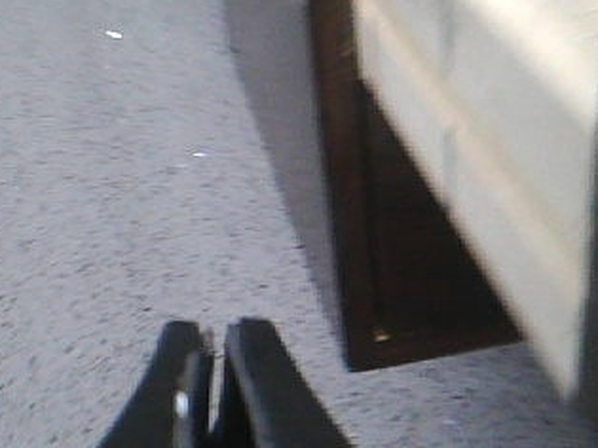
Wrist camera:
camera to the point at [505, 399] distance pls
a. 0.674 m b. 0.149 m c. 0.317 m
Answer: c
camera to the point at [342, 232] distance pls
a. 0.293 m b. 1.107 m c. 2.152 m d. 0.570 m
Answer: a
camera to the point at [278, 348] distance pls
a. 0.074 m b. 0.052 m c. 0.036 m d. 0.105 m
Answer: d
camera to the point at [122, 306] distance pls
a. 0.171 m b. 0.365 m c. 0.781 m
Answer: b
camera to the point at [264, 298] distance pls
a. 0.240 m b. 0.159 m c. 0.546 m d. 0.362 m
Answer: d
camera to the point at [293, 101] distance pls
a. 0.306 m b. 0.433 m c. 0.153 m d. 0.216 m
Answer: a
